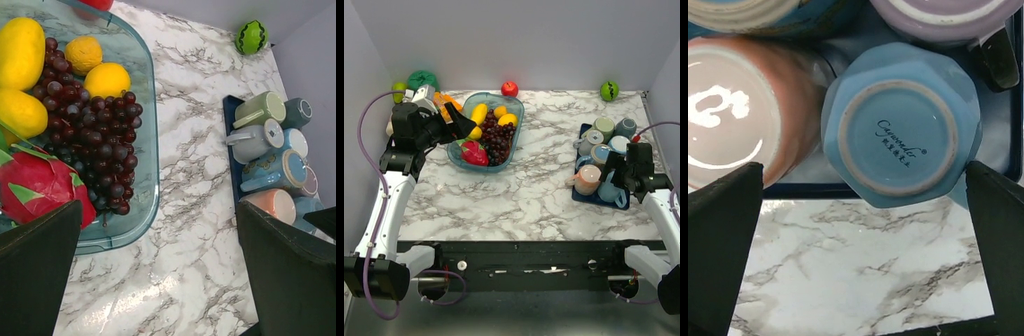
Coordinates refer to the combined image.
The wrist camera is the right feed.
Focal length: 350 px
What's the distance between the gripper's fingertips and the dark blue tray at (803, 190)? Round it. 5 in
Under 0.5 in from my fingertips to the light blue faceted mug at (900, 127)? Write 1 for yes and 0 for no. 0
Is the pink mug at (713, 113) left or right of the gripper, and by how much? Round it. left 3 in
